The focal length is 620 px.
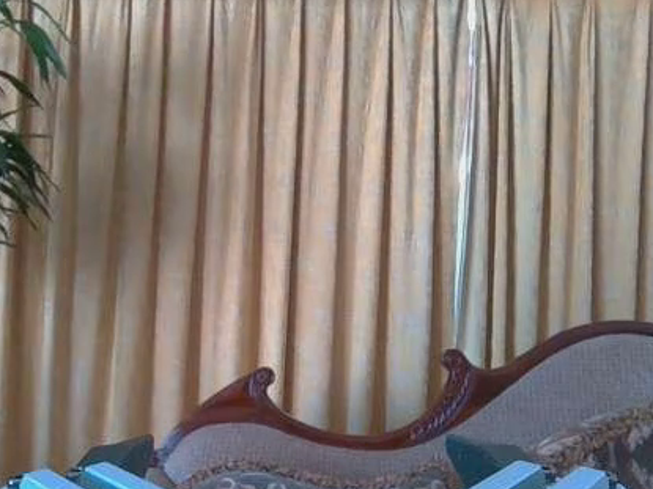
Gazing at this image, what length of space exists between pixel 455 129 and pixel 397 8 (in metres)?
0.521

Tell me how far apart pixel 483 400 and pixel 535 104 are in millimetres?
1258

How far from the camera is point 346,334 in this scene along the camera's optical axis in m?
2.326

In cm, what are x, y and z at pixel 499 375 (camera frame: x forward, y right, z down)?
(183.3, 50.5, 38.6)

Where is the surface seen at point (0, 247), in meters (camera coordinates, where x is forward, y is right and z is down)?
(2.245, -1.233, 0.009)

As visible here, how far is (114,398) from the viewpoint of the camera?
2.261 m

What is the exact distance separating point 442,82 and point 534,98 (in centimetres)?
36.4

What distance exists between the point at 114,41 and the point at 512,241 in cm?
171.1

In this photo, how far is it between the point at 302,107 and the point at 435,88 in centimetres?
50.6

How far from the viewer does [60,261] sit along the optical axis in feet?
7.471

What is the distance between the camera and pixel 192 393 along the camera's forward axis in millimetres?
2258

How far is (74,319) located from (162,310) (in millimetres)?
337

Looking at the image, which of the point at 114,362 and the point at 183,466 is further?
the point at 114,362

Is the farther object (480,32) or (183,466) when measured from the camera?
(480,32)

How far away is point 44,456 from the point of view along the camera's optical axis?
2159mm

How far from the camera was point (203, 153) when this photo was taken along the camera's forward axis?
2.377 m

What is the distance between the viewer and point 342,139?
241.8 cm

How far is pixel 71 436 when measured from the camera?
2208 mm

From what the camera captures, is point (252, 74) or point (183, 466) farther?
point (252, 74)

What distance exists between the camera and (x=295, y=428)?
1.724 meters

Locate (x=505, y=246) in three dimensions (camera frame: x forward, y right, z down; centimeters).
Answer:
(242.6, 67.6, 1.2)
